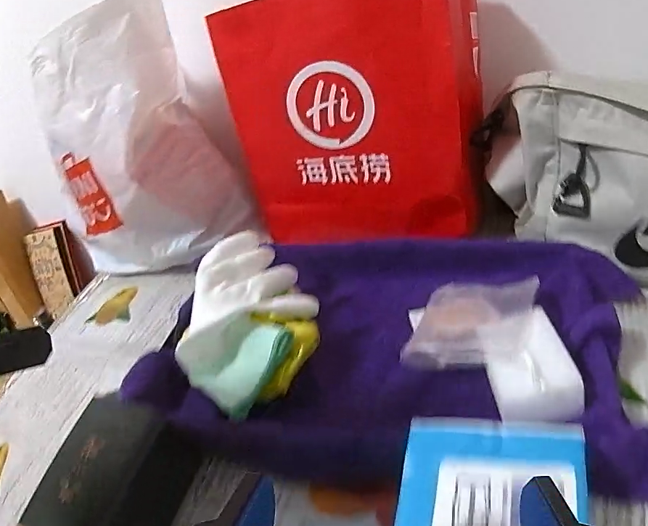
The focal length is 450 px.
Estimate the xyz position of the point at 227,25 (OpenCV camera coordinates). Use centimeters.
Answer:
(-9.9, -23.4, 38.4)

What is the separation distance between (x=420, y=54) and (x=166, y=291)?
35.8 cm

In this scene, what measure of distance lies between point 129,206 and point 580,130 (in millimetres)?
432

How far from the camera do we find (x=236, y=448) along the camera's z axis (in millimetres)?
258

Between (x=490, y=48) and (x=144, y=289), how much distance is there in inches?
18.44

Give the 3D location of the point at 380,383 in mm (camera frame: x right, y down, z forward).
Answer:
(39, 83, 300)

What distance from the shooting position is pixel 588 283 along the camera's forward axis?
0.988ft

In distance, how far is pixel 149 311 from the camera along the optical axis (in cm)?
46.5

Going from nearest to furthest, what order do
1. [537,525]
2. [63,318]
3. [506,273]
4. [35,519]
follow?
[537,525], [35,519], [506,273], [63,318]

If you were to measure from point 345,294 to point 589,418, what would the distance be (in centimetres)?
24.0

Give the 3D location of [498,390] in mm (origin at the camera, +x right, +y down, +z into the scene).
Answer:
(101, 72, 236)

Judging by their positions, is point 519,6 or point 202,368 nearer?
point 202,368

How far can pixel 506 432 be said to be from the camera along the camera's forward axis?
18.7cm

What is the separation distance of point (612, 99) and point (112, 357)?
513 mm

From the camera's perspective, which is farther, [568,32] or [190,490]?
[568,32]

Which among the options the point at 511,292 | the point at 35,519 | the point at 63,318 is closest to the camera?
the point at 35,519

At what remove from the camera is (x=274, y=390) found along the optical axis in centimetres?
28.9

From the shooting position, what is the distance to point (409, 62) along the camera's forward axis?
1.122ft

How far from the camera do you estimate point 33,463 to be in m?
0.32

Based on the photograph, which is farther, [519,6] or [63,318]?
[63,318]

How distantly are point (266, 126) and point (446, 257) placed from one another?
21.7 centimetres

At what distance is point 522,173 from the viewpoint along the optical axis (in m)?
0.38

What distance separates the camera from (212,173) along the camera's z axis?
48.3 centimetres
